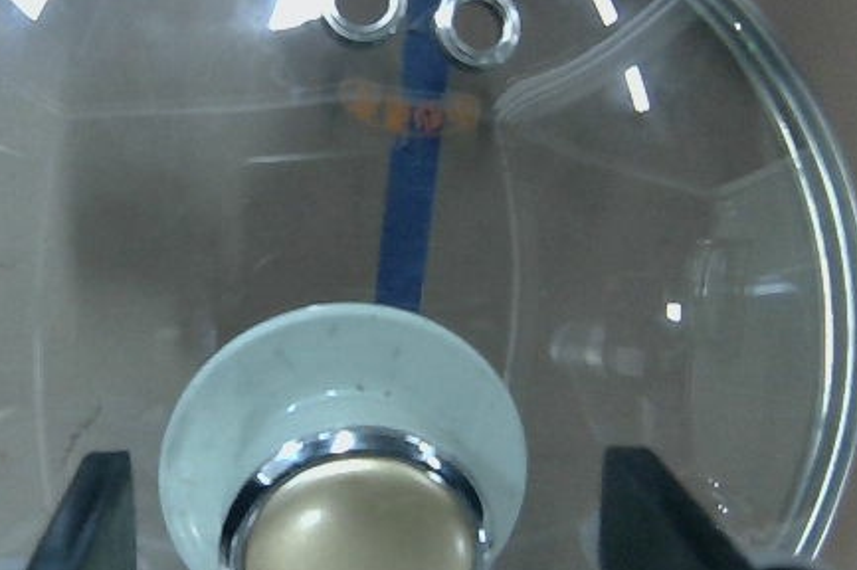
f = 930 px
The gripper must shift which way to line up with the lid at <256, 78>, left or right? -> left
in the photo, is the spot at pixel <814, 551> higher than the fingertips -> no
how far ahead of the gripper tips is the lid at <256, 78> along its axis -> ~0.047 m
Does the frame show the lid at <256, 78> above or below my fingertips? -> above
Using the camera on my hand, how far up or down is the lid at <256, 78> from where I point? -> up by 0.069 m
